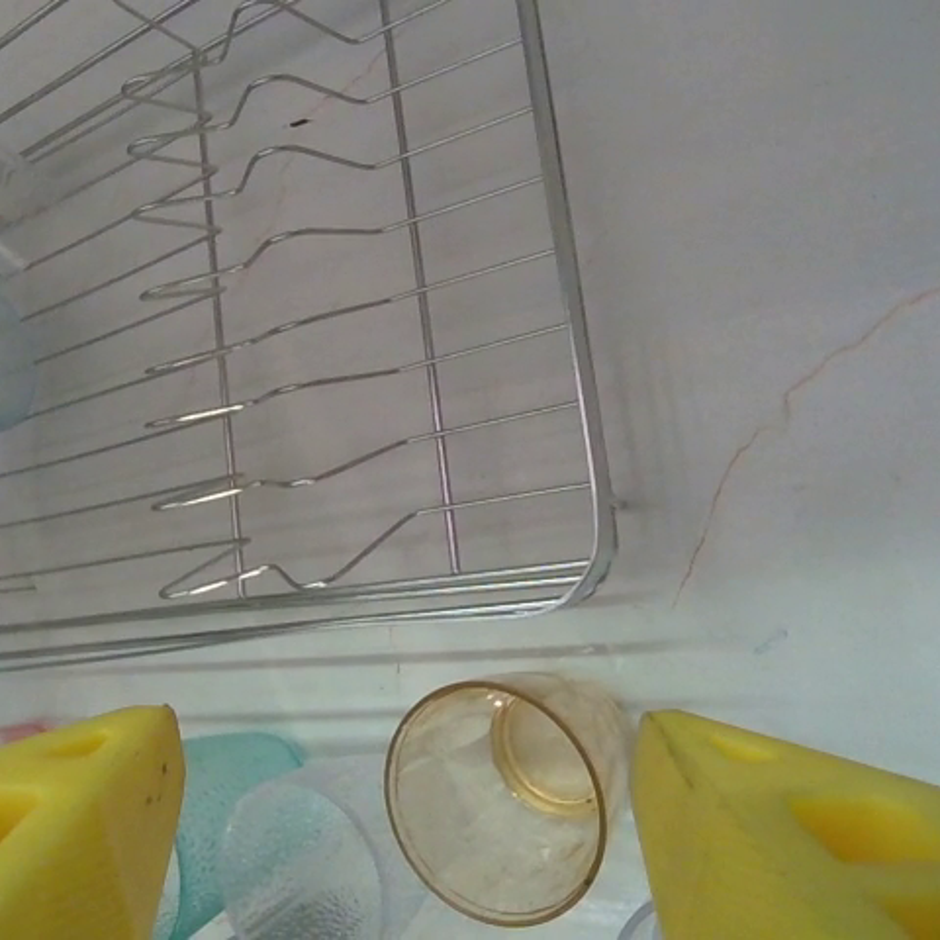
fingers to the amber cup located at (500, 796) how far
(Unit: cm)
23.7 centimetres
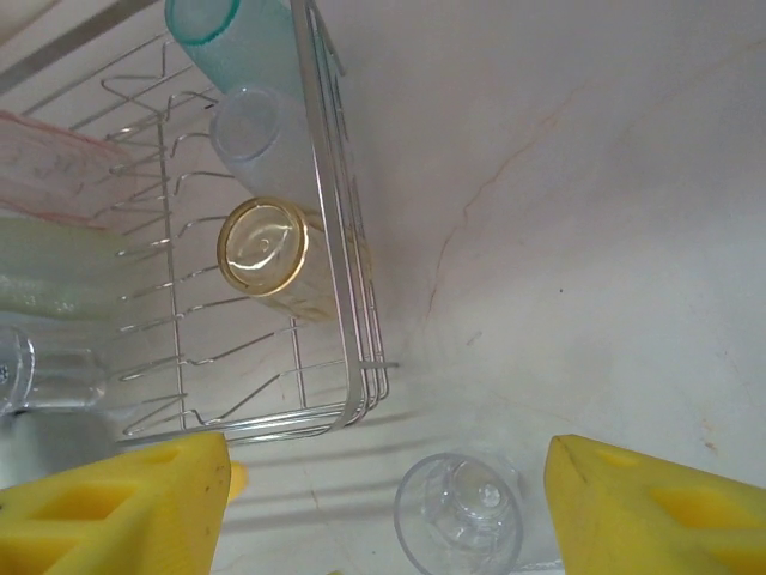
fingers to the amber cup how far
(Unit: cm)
18.0 centimetres
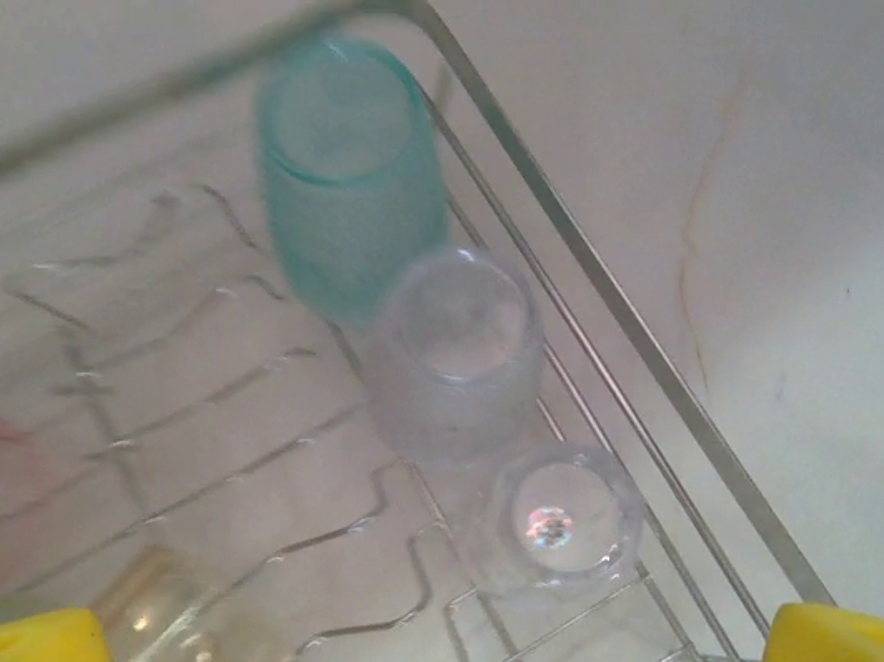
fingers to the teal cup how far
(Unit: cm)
14.7 centimetres
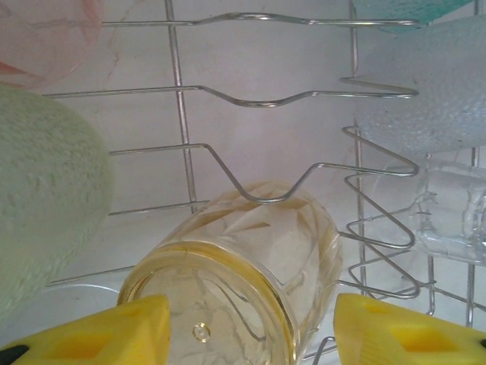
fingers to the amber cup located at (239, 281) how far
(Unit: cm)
0.9 centimetres
